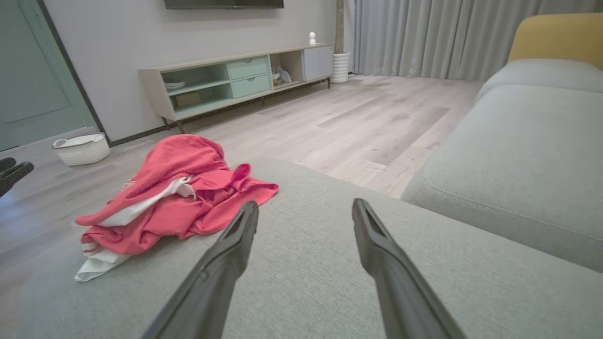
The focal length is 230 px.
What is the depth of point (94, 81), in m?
1.600
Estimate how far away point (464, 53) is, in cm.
277.1
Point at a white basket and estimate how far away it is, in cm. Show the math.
Position in the image: (82, 148)
Opposite edges: (79, 136), (83, 165)
Size in the image = sqrt((83 - 79)^2 + (165 - 136)^2) = 29 px
Real size: about 20.4 cm
Depth = focal length * real size / size in the image = 230 * 20.4 / 29 = 161.8 cm
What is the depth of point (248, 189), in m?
0.402
